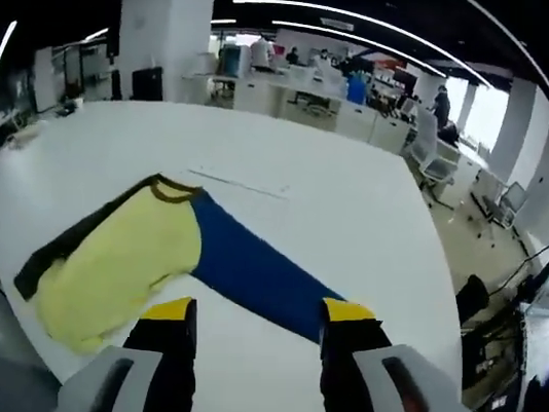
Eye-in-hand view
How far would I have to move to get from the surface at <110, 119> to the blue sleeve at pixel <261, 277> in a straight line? 112.6 cm
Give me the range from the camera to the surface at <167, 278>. 30.5 cm
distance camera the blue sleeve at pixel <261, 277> 34.0 cm
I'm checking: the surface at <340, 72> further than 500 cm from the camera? no
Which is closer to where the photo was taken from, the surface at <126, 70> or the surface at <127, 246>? the surface at <127, 246>
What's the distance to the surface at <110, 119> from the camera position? 83.9 cm
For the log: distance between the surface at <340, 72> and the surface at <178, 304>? 245.9 cm
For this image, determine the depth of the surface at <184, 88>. 258.3 cm
